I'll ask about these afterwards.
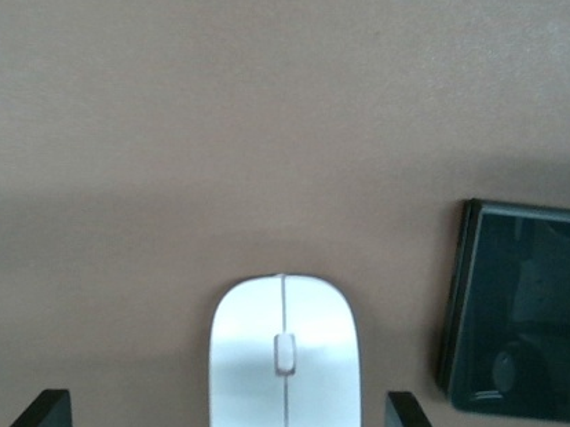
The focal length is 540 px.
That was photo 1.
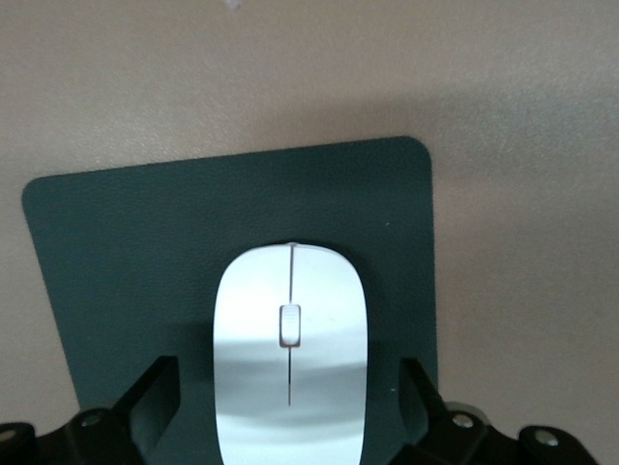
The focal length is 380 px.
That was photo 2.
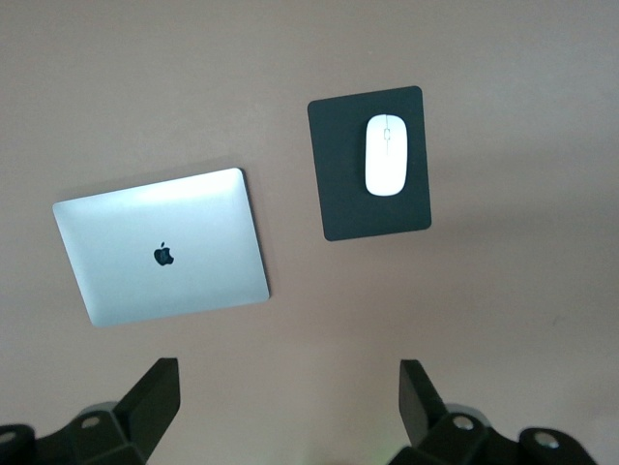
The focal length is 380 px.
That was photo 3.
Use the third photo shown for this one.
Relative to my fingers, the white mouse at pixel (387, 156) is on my right.
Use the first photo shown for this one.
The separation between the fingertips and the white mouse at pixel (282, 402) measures 3.8 cm.
